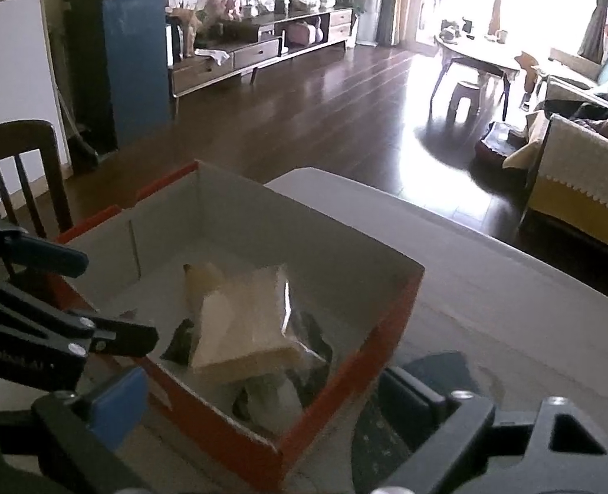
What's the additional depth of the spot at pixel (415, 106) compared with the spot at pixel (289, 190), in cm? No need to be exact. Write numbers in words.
two hundred twenty-three centimetres

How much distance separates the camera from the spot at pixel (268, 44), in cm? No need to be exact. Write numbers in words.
two hundred eighty-one centimetres

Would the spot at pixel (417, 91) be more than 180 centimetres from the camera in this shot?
yes

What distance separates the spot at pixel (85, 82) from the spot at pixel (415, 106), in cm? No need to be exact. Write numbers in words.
two hundred six centimetres

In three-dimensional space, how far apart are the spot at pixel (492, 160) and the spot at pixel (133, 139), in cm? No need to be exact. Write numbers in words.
one hundred ninety-one centimetres

